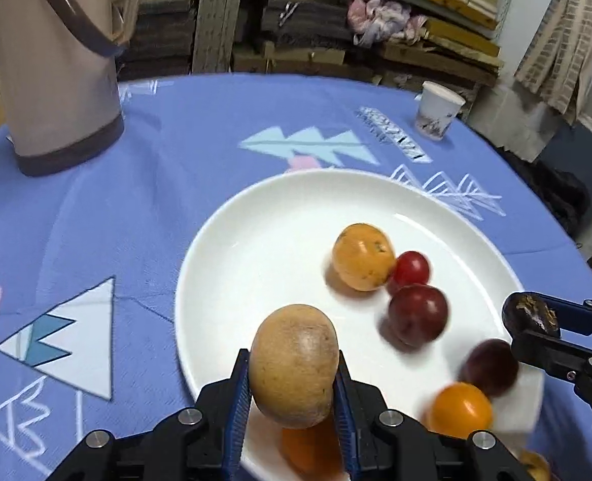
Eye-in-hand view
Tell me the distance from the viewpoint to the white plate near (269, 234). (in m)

0.227 meters or so.

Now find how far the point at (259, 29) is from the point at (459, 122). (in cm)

Approximately 98.3 centimeters.

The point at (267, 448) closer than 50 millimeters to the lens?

No

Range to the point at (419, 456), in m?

The point at (419, 456) sits about 0.055 meters away.

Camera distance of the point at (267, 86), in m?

Estimated at 0.492 meters.

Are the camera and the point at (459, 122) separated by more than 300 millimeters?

Yes

